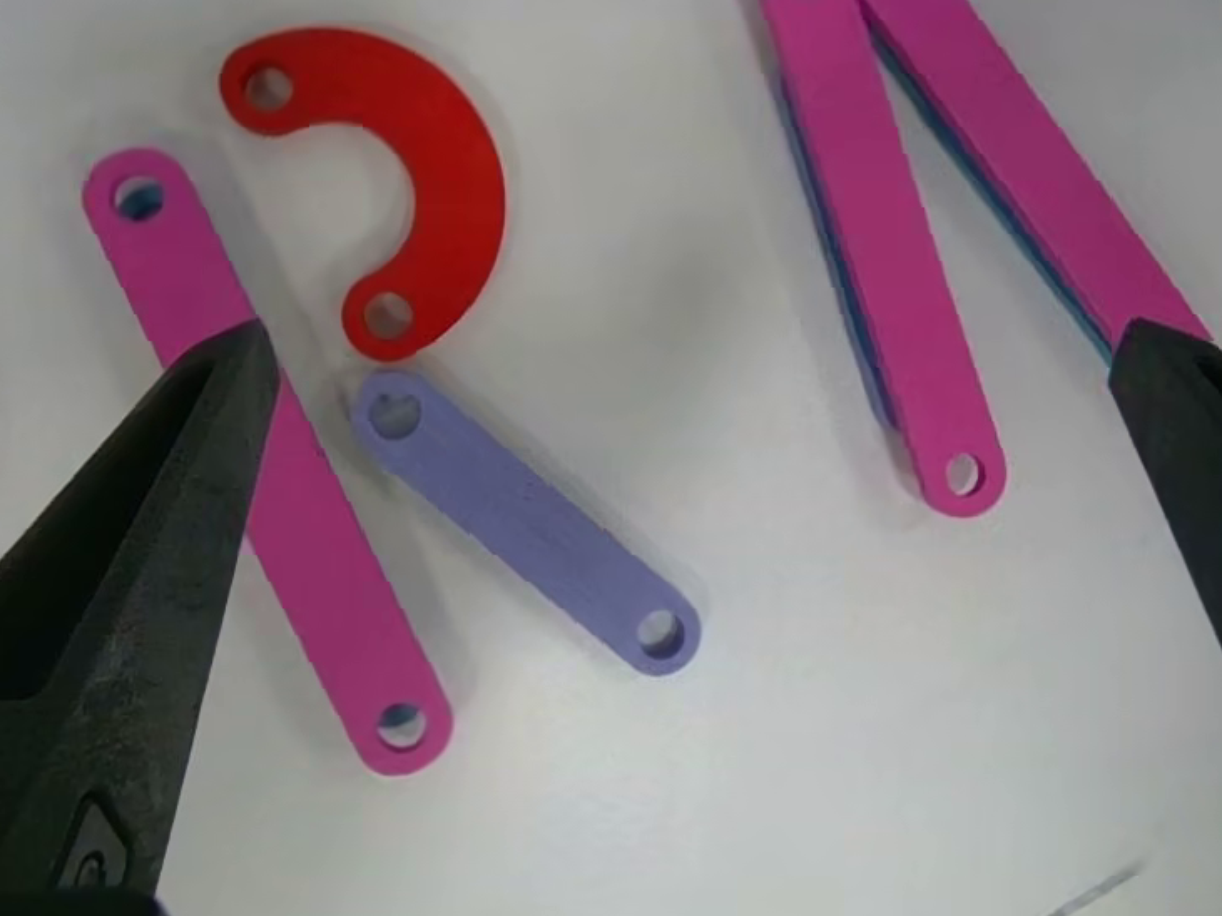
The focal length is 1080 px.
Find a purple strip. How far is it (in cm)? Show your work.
Position in the image: (525, 522)
Edges: (361, 387), (688, 659)
Size in the image = sqrt((688 - 361)^2 + (659 - 387)^2) = 425 px
Real size ≈ 8.7 cm
Depth = focal length * real size / size in the image = 1080 * 8.7 / 425 = 22.1 cm
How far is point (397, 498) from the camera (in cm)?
22.1
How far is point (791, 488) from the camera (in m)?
0.24
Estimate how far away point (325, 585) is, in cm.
21.0
